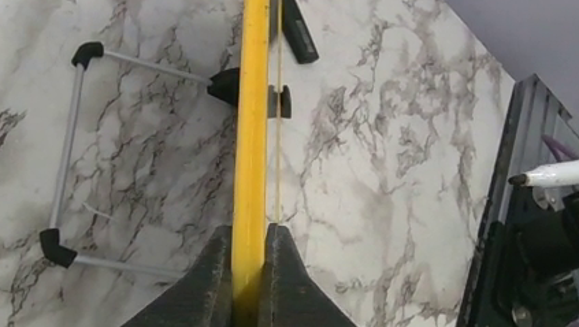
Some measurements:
At what distance from the camera does pixel (271, 192) appear?
A. 46.1 cm B. 22.3 cm
-> A
At what distance from the camera does pixel (388, 4) appear?
A. 69.0 cm B. 135.8 cm C. 267.4 cm D. 35.1 cm
-> A
At what distance from the camera does pixel (96, 301) appear?
A. 34.2 cm B. 212.4 cm C. 62.8 cm D. 115.5 cm
-> A
At what distance from the camera does pixel (181, 60) appear?
A. 45.8 cm B. 70.9 cm C. 29.5 cm
-> A
At what distance from the camera does pixel (500, 36) appear?
A. 83.1 cm B. 168.1 cm C. 20.3 cm D. 41.1 cm
-> A
At what distance from the camera does pixel (340, 196) appear?
A. 27.1 cm B. 176.8 cm C. 94.7 cm D. 50.7 cm
-> D
Compute the depth of pixel (433, 21) in camera coordinates.
A. 203.1 cm B. 123.0 cm C. 335.3 cm D. 74.5 cm
-> D
What's the as-the-crow-flies distance from pixel (181, 60) to pixel (271, 192)?
A. 18.1 cm B. 12.3 cm
-> B
